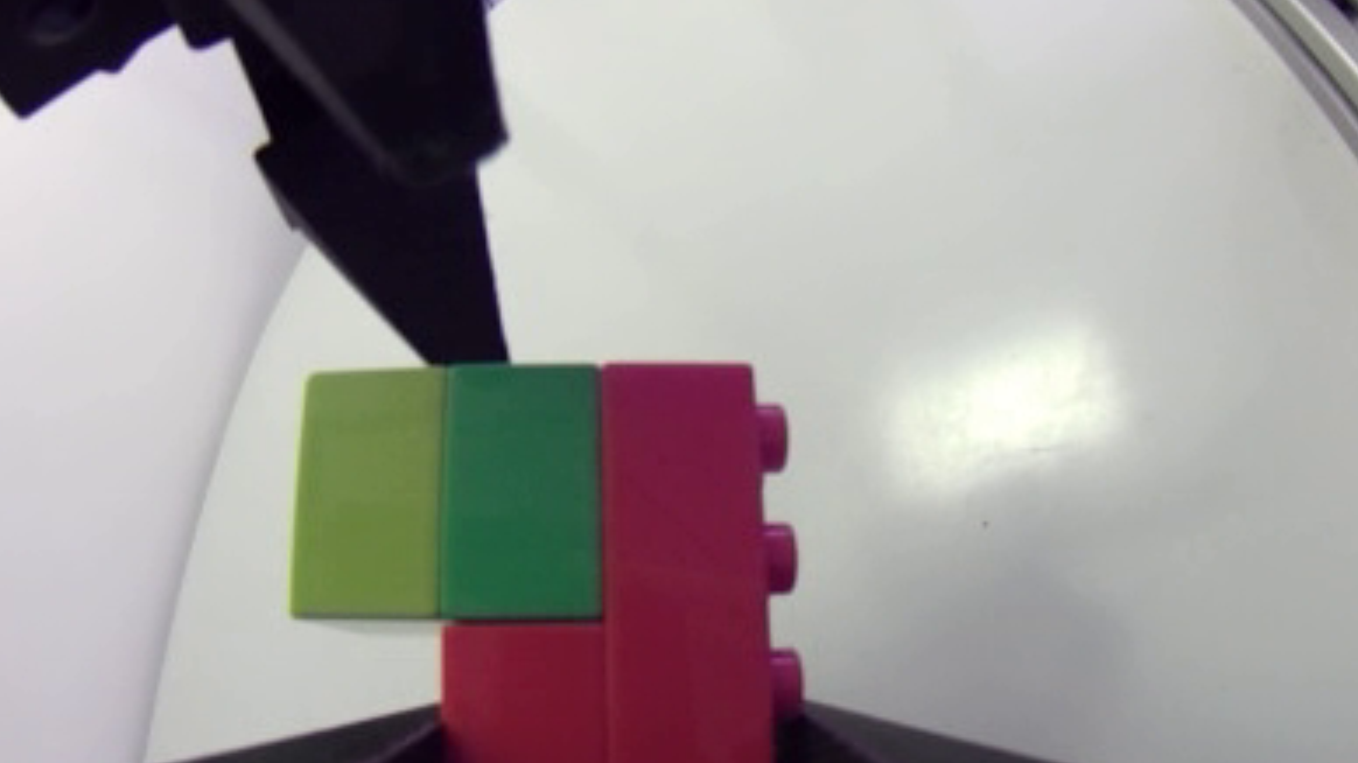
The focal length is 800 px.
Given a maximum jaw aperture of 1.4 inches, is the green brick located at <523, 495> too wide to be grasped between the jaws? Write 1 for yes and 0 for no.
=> 0
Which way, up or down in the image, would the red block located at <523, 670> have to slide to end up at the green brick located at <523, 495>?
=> Up
